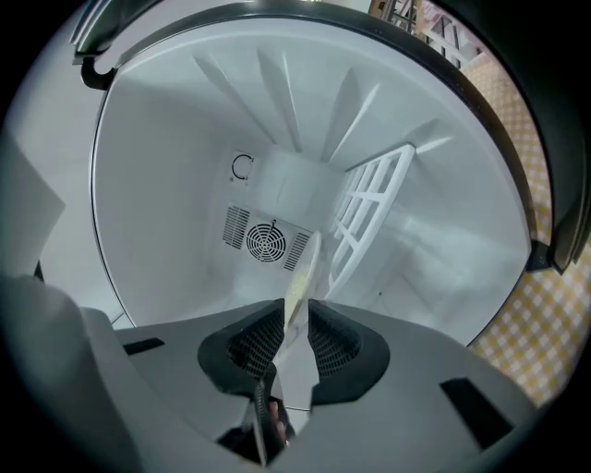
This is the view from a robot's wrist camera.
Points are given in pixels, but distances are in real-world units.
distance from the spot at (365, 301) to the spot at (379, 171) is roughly 0.28 meters
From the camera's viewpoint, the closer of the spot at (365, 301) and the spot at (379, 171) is the spot at (379, 171).
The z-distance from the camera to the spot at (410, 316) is 0.16 meters.
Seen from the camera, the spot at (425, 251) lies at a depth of 0.17 meters.
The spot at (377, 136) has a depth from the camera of 0.07 meters.
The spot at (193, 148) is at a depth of 0.15 meters.
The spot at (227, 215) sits 0.27 meters from the camera.
